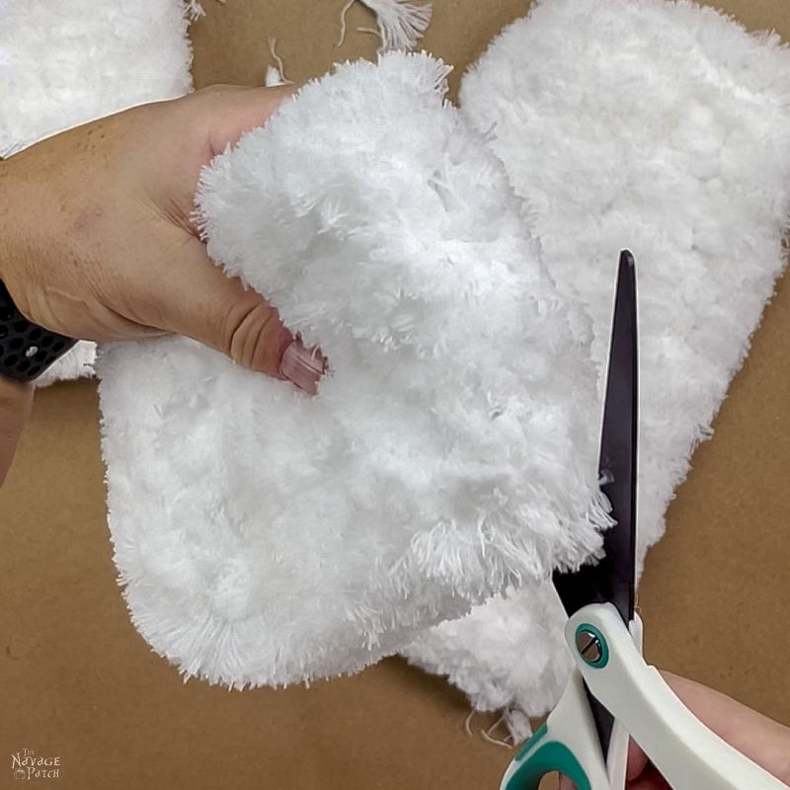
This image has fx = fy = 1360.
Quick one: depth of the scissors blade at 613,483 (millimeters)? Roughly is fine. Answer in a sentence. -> The camera is separated from the scissors blade at 613,483 by 415 millimetres.
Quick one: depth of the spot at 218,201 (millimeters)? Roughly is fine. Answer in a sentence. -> The camera is separated from the spot at 218,201 by 448 millimetres.
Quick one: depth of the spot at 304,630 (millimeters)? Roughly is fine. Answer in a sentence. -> The camera is separated from the spot at 304,630 by 444 millimetres.
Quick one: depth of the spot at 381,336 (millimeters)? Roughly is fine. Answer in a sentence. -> The camera is separated from the spot at 381,336 by 410 millimetres.
